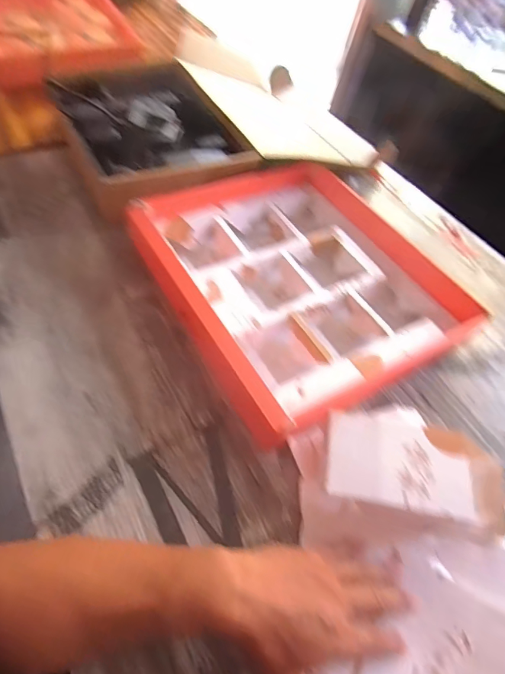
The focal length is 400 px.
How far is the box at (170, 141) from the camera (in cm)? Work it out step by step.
Edges: (90, 197), (246, 138)
Actual size ≈ 28.8 cm
Apparent size = √((246 - 90)² + (197 - 138)²) = 167 px
Distance from the camera = focal length · actual size / apparent size = 400 · 28.8 / 167 = 69.0 cm
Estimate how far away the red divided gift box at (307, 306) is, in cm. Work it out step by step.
Edges: (229, 177), (362, 403)
Actual size ≈ 36.4 cm
Apparent size = √((362 - 229)² + (403 - 177)²) = 262 px
Distance from the camera = focal length · actual size / apparent size = 400 · 36.4 / 262 = 55.6 cm
